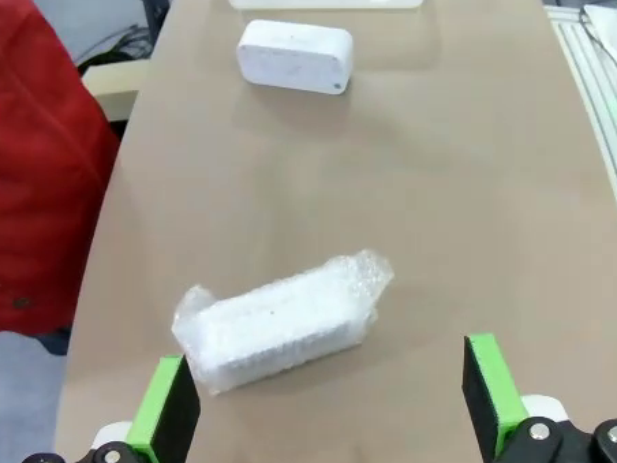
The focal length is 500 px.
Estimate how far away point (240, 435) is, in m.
0.41
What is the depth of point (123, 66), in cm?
167.8
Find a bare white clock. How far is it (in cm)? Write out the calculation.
Location: (295, 56)
Opposite edges: (236, 49), (351, 63)
Size in the image = sqrt((351 - 236)^2 + (63 - 49)^2) = 116 px
True size: about 14.0 cm
Depth = focal length * true size / size in the image = 500 * 14.0 / 116 = 60.3 cm
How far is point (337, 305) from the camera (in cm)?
38.7
